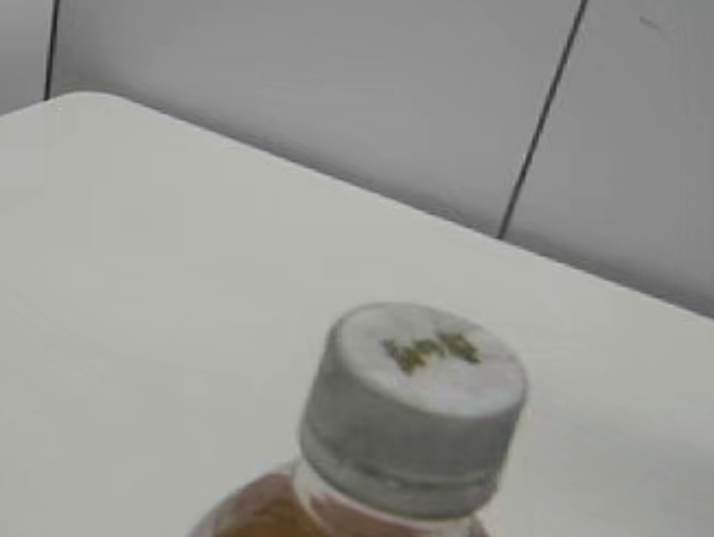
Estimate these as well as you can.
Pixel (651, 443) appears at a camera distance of 55.5 centimeters.
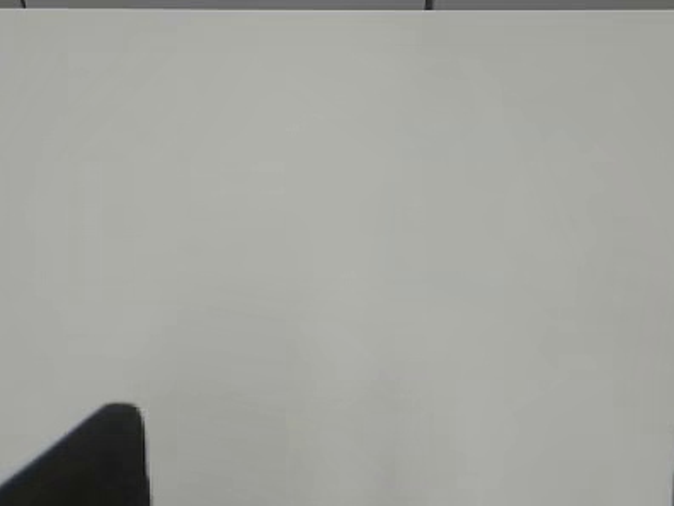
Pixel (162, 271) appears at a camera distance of 49.2 centimeters.
